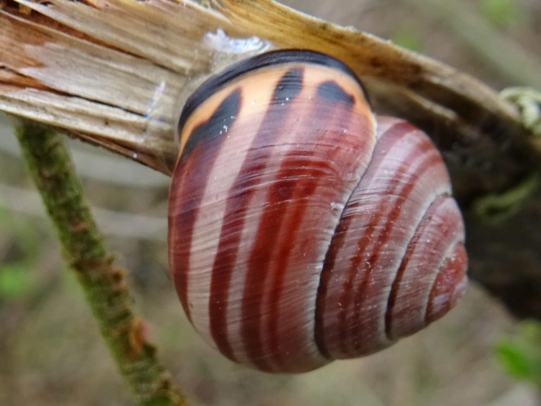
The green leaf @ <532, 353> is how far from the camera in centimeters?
5.9

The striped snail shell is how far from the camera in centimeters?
3.5

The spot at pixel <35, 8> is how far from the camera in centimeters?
3.6

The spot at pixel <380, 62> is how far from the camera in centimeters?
4.1

